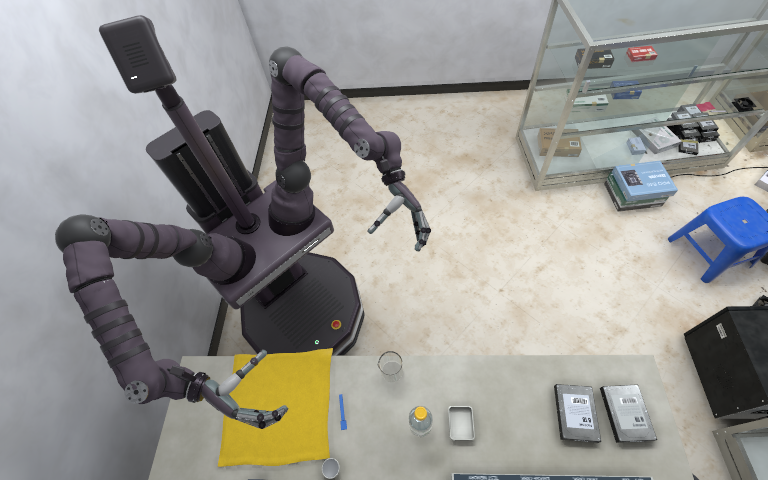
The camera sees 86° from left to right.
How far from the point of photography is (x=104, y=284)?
33.70 inches

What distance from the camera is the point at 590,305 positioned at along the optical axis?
2.21 metres

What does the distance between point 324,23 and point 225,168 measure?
71.67 inches

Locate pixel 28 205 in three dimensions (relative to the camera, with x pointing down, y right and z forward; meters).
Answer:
(-0.097, -0.997, 1.163)

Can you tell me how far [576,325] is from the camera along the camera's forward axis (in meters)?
2.16

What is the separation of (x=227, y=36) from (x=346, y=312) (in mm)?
1789

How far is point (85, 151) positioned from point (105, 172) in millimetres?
104

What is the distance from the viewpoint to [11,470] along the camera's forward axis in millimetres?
1097

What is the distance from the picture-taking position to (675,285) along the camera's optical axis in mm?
2240

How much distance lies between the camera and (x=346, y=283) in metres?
2.10

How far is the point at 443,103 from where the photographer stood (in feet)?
10.28

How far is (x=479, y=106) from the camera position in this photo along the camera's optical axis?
10.134 feet

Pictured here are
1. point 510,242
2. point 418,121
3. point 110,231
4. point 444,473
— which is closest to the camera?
point 110,231

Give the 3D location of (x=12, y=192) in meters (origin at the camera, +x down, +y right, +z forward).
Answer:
(-0.128, -1.001, 1.117)

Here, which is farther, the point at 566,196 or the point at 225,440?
the point at 566,196

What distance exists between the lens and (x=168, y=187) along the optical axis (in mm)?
1833

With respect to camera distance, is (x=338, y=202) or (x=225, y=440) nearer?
(x=225, y=440)

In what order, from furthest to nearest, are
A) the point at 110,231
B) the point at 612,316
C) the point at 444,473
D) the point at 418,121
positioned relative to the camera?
the point at 418,121 → the point at 612,316 → the point at 444,473 → the point at 110,231

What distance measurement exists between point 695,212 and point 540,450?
2078mm

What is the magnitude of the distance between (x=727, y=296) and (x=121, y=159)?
2.92m

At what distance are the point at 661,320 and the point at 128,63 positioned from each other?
2.48 meters

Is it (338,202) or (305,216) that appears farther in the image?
(338,202)

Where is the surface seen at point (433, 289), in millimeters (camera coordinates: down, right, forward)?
(278, 278, 2330)
